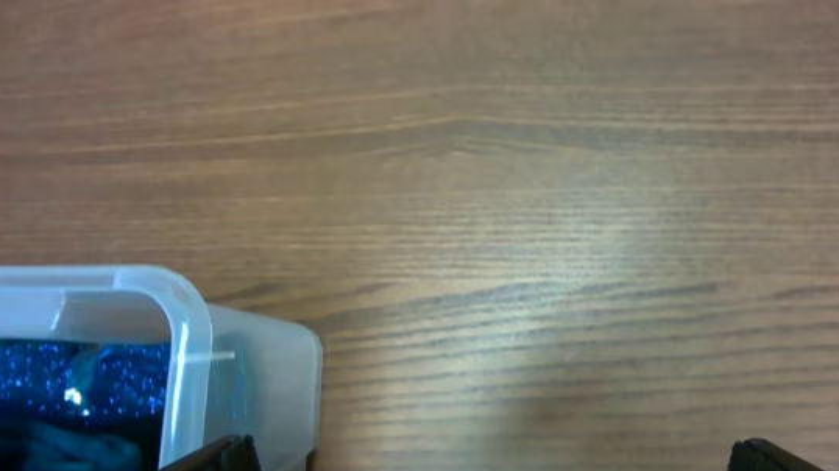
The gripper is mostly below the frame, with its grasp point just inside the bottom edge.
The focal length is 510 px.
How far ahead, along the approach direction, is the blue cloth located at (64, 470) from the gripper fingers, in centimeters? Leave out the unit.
10
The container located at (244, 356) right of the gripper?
no
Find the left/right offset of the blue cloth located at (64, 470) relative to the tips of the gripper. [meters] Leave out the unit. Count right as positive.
-0.20
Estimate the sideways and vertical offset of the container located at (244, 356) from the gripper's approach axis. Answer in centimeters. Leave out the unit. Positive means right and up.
[-11, -5]
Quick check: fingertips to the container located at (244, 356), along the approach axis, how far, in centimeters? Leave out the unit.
12
